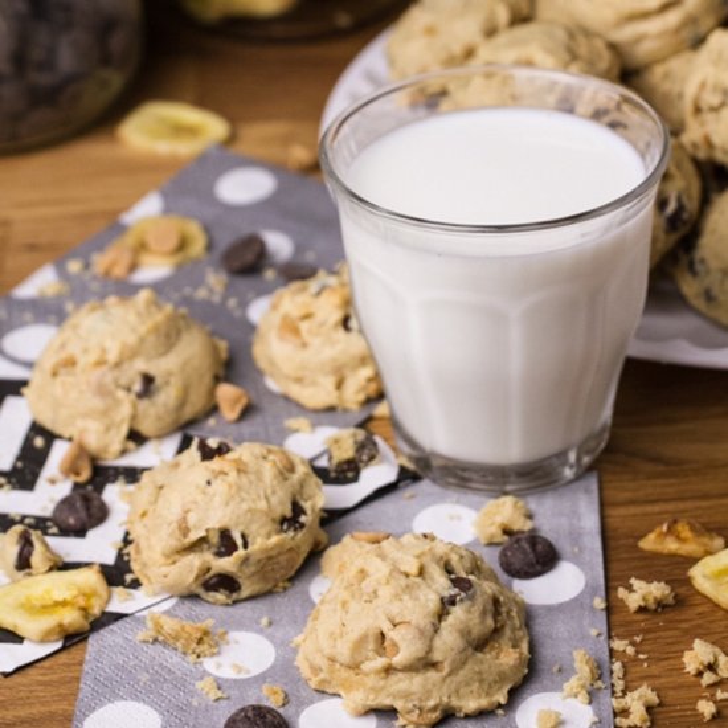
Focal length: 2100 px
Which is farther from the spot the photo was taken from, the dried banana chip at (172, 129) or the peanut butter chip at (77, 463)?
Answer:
dried banana chip
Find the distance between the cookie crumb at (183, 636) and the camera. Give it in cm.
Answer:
46.3
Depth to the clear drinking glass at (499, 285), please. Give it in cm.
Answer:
46.3
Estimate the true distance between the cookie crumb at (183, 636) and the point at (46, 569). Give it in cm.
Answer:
3.9
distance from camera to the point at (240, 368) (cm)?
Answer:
54.6
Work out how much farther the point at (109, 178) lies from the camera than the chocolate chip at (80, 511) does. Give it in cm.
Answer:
13.3
